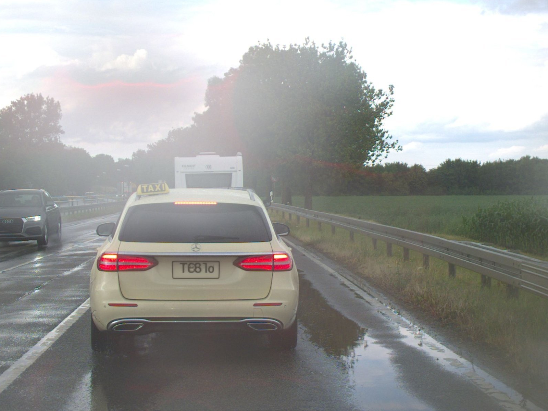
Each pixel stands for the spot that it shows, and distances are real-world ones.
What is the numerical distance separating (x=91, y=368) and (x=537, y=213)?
32.2 m

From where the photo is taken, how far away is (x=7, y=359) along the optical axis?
401 inches

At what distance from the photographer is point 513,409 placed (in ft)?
26.5

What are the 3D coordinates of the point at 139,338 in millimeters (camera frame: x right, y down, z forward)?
(-1083, 1062, 9448)

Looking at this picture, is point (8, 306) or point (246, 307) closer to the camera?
point (246, 307)

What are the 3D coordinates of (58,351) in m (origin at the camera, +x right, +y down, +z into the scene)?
(-2.00, 1.35, 10.87)

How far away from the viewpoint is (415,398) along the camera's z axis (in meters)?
8.43

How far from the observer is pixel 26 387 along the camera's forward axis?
8799mm

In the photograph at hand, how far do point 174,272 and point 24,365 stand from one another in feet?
5.44

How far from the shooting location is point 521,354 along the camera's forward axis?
988 centimetres

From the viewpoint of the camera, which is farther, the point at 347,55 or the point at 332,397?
the point at 347,55

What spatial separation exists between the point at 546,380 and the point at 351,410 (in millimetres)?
1739

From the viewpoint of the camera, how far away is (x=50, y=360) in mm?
10146

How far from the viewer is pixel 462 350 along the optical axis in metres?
10.6

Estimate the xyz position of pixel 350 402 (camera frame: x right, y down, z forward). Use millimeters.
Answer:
(538, 1387, 8309)

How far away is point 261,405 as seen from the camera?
8326mm

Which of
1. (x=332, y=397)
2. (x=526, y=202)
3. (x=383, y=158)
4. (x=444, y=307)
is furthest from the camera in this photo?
(x=383, y=158)

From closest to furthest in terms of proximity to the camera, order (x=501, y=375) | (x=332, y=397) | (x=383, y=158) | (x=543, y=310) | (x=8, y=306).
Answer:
(x=332, y=397) < (x=501, y=375) < (x=543, y=310) < (x=8, y=306) < (x=383, y=158)

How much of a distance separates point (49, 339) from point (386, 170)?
199 ft

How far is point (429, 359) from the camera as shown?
10.3 meters

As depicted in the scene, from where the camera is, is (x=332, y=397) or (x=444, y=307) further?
(x=444, y=307)

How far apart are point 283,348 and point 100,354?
1598 mm

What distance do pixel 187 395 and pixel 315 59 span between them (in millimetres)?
65969
